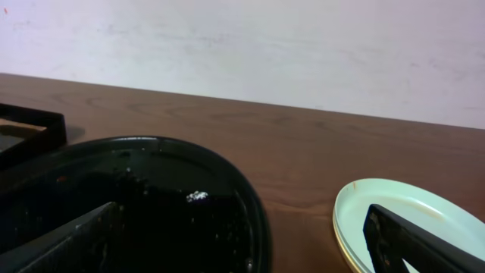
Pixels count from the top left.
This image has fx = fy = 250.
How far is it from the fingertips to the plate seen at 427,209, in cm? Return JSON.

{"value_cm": 33.8}

